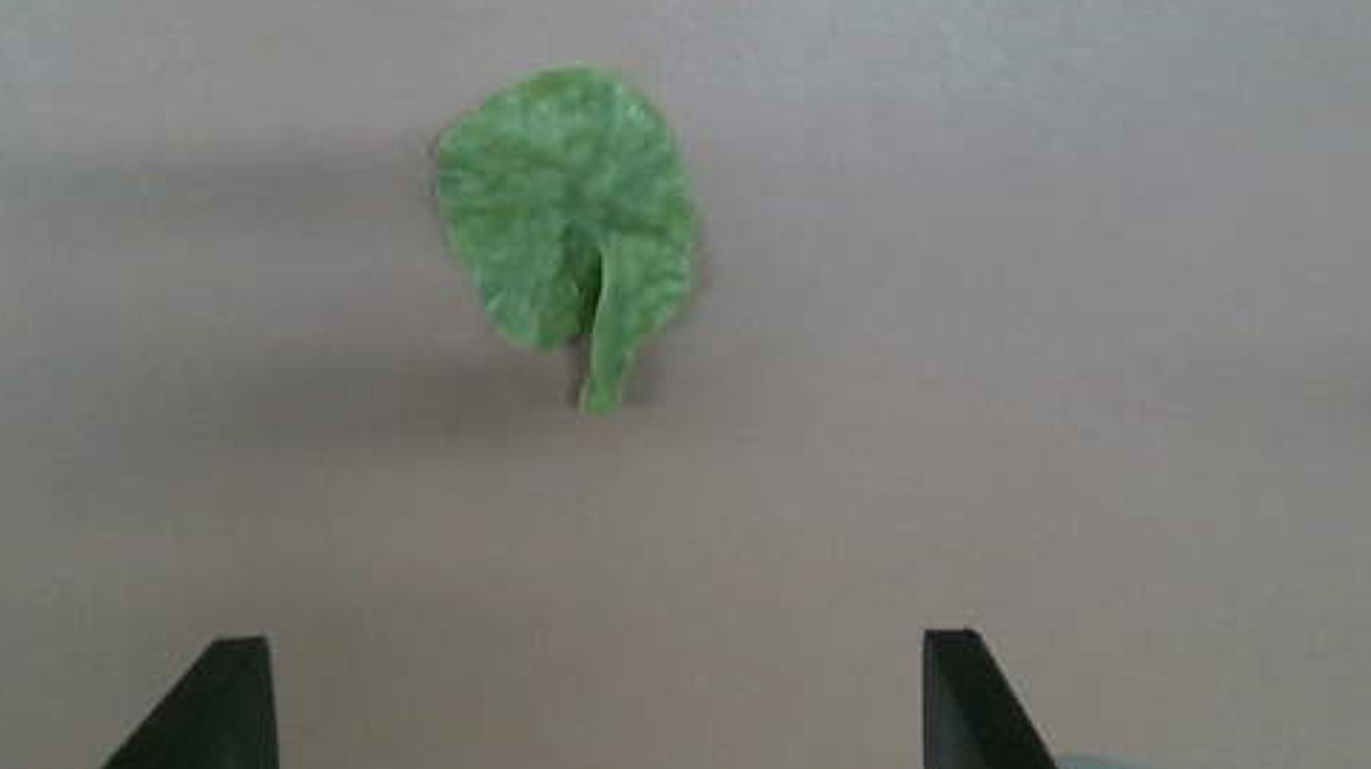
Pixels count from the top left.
the leaf grip opening (centimetres): 9.5
